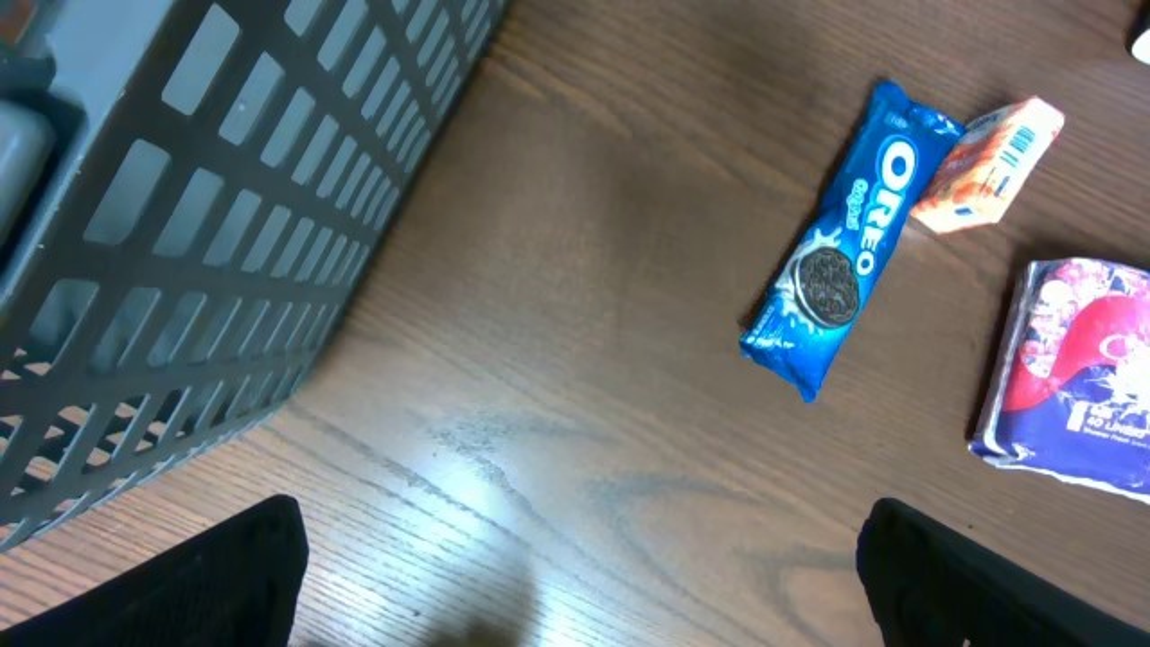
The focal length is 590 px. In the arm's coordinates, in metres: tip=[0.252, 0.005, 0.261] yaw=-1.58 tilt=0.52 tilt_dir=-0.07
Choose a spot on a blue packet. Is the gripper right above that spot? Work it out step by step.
Blue packet: at (908, 135)
Where the gripper would land: (562, 406)
Error right in the picture ≈ 0.208 m
Error up in the picture ≈ 0.165 m
Picture right, in the arm's axes = (cos(yaw), sin(yaw)) = (cos(-1.58), sin(-1.58)) = (-0.009, -1.000)
Picture up, in the arm's axes = (-sin(yaw), cos(yaw)) = (1.000, -0.009)
Move = error right * picture right + error up * picture up = 0.208 * (-0.009, -1.000) + 0.165 * (1.000, -0.009) = (0.163, -0.209) m
New position = tip + move = (0.252, 0.005) + (0.163, -0.209) = (0.415, -0.204) m
Distance to move = sqrt(0.163^2 + (-0.209)^2) = 0.265 m
Lined up (within 0.02 m)? 0.265 >= 0.02, so no
